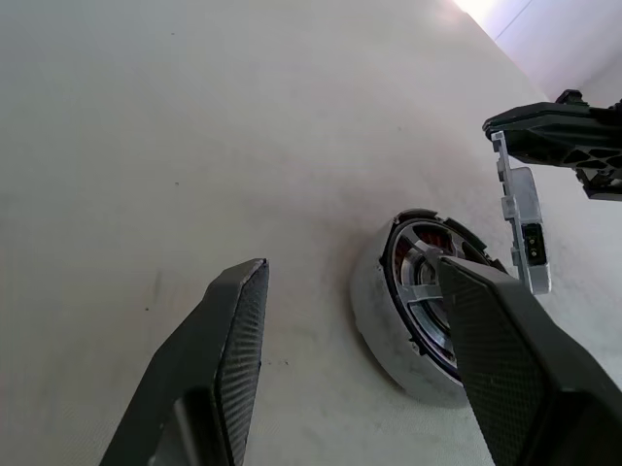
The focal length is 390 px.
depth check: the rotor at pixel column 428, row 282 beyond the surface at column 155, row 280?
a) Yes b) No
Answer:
a
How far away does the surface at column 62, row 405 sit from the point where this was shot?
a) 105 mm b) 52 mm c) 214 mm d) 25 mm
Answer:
a
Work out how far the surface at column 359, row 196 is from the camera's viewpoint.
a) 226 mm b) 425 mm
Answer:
a
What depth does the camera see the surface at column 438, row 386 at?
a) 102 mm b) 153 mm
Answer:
b
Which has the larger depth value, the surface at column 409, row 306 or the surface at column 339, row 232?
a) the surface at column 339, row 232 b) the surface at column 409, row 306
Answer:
a
